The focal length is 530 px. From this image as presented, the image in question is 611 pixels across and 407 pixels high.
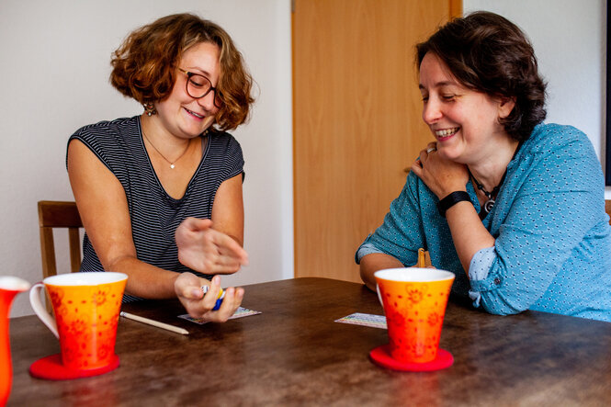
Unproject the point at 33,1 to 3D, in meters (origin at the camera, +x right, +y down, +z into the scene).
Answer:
(-1.20, -0.90, 2.33)

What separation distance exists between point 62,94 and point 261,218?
1.39 m

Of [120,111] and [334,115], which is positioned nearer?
[120,111]

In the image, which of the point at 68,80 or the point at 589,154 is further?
the point at 68,80

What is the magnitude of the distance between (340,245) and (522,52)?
2.11 meters

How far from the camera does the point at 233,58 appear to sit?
57.0 inches

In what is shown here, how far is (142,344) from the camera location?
74cm

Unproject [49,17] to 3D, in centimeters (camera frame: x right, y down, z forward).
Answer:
(-116, -84, 238)

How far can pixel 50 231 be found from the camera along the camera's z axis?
135 centimetres

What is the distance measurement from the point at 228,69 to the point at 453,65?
61cm

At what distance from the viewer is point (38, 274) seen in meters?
2.29

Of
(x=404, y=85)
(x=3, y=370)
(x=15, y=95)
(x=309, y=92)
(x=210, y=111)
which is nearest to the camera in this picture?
(x=3, y=370)

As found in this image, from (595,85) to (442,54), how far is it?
133 cm

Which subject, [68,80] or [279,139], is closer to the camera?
[68,80]

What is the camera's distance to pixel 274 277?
3.42m

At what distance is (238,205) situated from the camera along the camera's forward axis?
146cm

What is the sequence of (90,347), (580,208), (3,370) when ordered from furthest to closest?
(580,208)
(90,347)
(3,370)

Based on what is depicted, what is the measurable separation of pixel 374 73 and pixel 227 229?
6.00ft

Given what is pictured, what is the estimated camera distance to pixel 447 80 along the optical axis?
3.76 feet

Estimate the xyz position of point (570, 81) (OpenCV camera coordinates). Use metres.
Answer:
(1.11, -0.51, 2.21)

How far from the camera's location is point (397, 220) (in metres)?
1.35

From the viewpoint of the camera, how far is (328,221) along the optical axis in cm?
322

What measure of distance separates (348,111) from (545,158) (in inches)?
81.5
